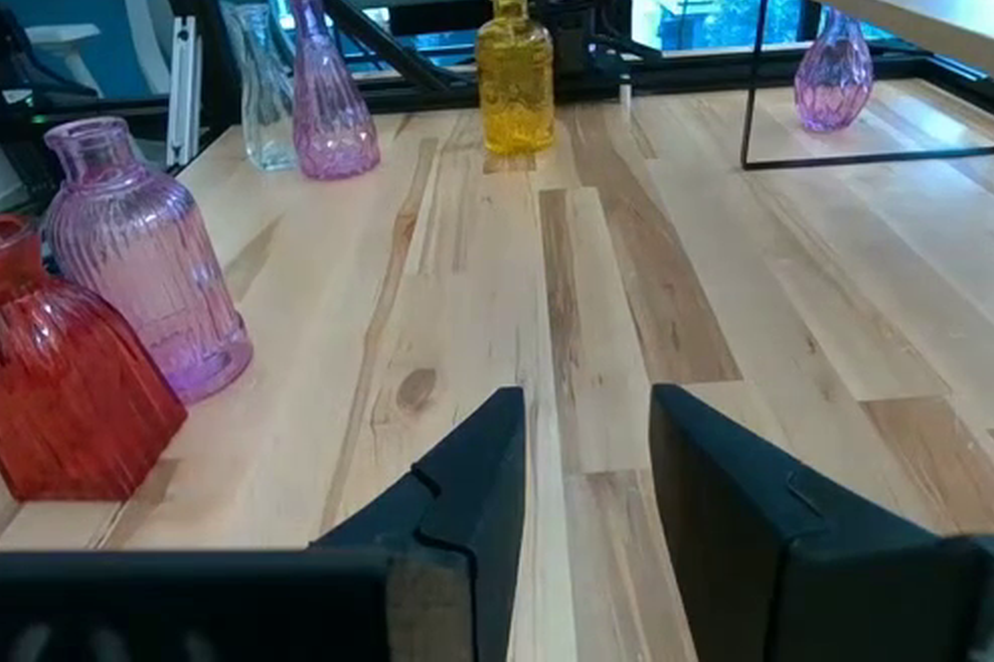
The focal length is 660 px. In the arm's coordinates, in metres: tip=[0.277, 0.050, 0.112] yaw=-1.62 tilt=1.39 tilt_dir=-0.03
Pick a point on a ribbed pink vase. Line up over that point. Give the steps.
Ribbed pink vase: pixel (123, 226)
Spot straight below the gripper: below the picture
Offset right in the picture ≈ -0.184 m
Offset up in the picture ≈ 0.165 m
Picture right, in the arm's axes = (cos(yaw), sin(yaw)) = (cos(-1.62), sin(-1.62)) = (-0.049, -0.999)
Picture up, in the arm's axes = (-sin(yaw), cos(yaw)) = (0.999, -0.049)
Move = offset right × picture right + offset up × picture up = -0.184 × (-0.049, -0.999) + 0.165 × (0.999, -0.049) = (0.174, 0.176) m
Target = tip + move = (0.277, 0.050) + (0.174, 0.176) = (0.451, 0.226) m
Distance to move = √(0.174² + 0.176²) = 0.247 m
Lined up before moving (within 0.02 m)? 0.247 ≥ 0.02, so no
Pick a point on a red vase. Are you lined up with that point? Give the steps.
Red vase: pixel (65, 393)
Spot straight below the gripper: below the picture
Offset right in the picture ≈ -0.193 m
Offset up in the picture ≈ 0.109 m
Picture right, in the arm's axes = (cos(yaw), sin(yaw)) = (cos(-1.62), sin(-1.62)) = (-0.049, -0.999)
Picture up, in the arm's axes = (-sin(yaw), cos(yaw)) = (0.999, -0.049)
Move = offset right × picture right + offset up × picture up = -0.193 × (-0.049, -0.999) + 0.109 × (0.999, -0.049) = (0.118, 0.187) m
Target = tip + move = (0.277, 0.050) + (0.118, 0.187) = (0.395, 0.237) m
Distance to move = √(0.118² + 0.187²) = 0.221 m
Lined up (within 0.02 m)? 0.221 ≥ 0.02, so no
